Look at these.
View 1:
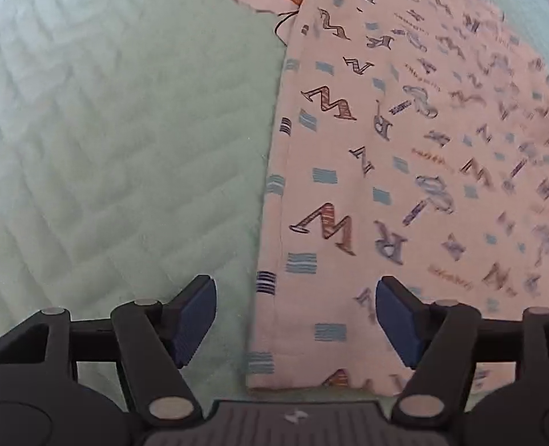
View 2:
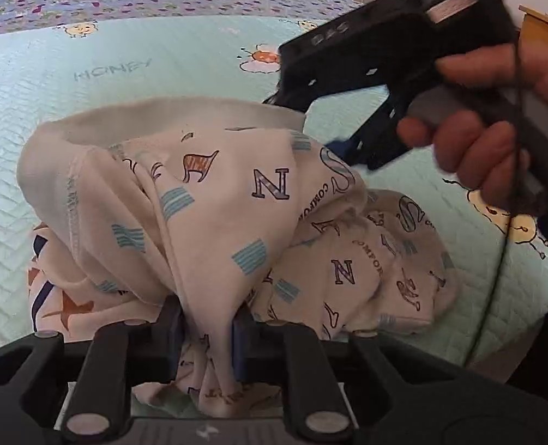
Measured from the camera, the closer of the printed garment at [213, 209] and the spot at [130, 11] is the printed garment at [213, 209].
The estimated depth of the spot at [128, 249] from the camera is 12.9 cm.
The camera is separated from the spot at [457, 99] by 19.5 cm.
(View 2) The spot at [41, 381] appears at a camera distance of 6.7 cm.
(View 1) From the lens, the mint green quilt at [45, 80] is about 16.9 cm away.
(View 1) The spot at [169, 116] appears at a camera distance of 19.3 cm.
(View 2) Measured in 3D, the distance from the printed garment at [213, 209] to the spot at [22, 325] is 16.3 cm.
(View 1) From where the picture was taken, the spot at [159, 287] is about 15.8 cm away.
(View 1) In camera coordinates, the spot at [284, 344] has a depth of 16.9 cm.
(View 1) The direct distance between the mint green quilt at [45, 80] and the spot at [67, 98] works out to 1.5 cm.
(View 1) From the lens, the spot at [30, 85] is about 16.4 cm away.
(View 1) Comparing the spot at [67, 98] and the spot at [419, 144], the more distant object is the spot at [419, 144].
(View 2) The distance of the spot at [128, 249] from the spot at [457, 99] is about 17.8 cm.
